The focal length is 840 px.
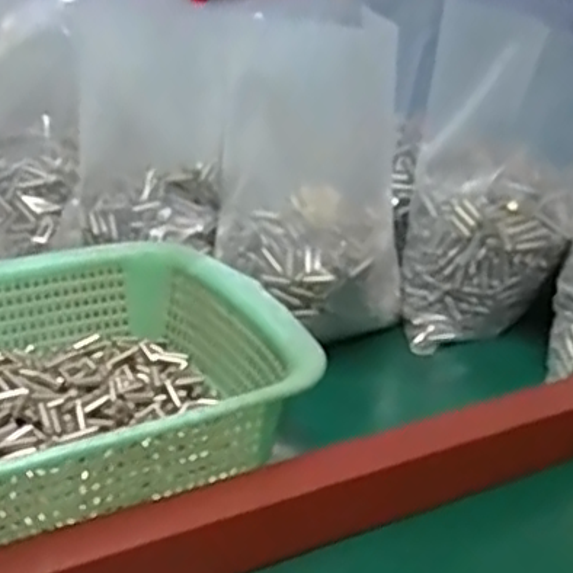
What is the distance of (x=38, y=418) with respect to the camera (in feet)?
1.40

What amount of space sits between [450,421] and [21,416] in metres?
0.22

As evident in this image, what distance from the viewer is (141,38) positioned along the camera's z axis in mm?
563

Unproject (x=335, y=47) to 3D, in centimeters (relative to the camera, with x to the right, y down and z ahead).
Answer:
(2.8, -14.2, 51.4)

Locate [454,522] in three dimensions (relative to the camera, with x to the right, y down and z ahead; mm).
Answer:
(108, 152, 541)

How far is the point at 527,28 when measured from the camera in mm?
507

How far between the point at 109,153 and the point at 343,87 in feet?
0.56

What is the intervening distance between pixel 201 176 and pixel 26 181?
157mm

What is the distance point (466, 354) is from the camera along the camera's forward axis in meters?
0.59

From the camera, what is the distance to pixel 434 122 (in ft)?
1.93

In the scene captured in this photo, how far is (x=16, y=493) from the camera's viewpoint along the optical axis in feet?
1.14

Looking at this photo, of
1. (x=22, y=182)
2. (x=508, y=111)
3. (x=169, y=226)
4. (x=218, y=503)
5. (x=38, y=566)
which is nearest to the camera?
(x=38, y=566)

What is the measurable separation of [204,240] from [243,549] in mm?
261

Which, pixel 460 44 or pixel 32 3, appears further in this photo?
pixel 32 3

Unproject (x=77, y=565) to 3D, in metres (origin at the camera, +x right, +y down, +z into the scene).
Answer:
(-0.087, 0.116, 0.339)

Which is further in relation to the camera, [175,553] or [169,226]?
[169,226]

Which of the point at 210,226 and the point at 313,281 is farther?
the point at 210,226

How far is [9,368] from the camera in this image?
473mm

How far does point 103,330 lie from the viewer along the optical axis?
557mm

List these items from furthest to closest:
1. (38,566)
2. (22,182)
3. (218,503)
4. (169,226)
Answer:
(22,182)
(169,226)
(218,503)
(38,566)

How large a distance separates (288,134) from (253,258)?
0.08 metres

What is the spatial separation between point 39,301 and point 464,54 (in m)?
0.31

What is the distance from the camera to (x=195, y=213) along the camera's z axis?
0.60 m
